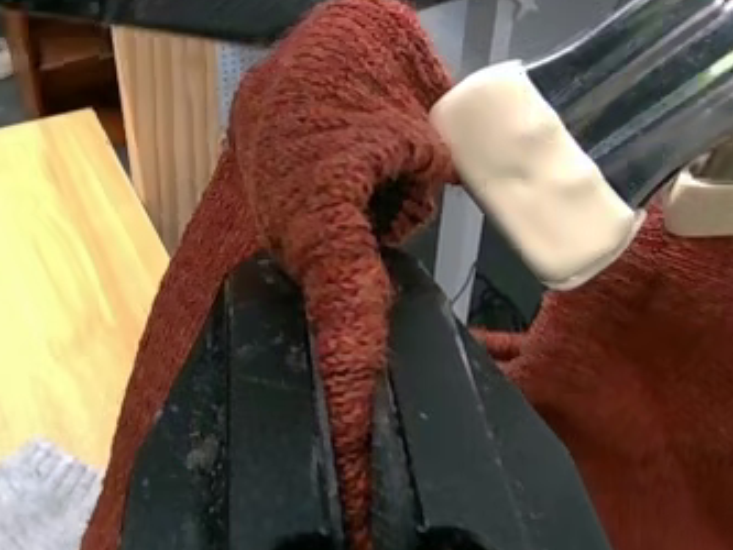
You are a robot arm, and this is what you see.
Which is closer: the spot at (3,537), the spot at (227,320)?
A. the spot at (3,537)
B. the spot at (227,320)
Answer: B
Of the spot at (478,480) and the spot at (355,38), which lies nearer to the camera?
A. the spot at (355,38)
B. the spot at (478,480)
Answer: B
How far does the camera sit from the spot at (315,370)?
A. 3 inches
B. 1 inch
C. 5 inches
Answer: A
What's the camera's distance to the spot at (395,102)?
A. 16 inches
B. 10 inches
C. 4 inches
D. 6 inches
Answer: C
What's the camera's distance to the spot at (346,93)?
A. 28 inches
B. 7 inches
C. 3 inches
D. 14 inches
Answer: C
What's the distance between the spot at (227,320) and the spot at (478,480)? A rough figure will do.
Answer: 1 inch
